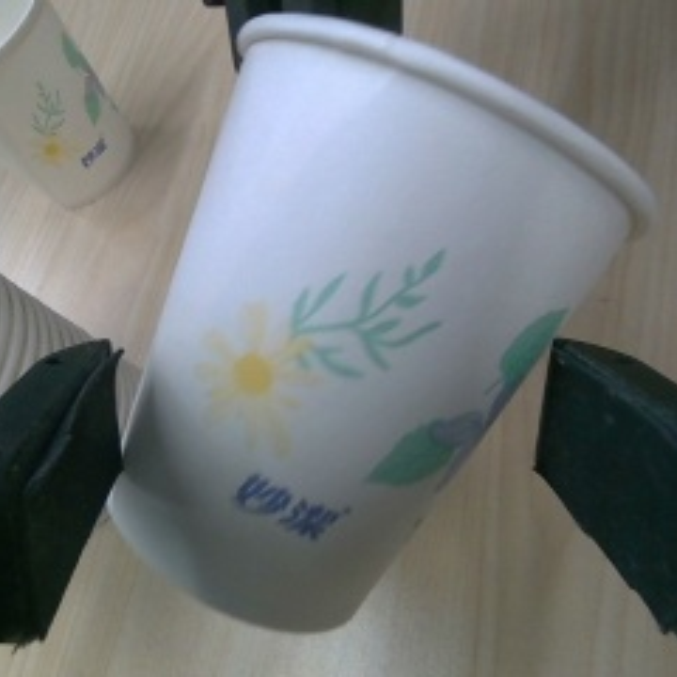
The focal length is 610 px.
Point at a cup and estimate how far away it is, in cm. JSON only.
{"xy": [376, 283], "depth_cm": 7.1}
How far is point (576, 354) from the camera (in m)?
0.089
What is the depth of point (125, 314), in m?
0.249
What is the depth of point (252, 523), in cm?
8.4
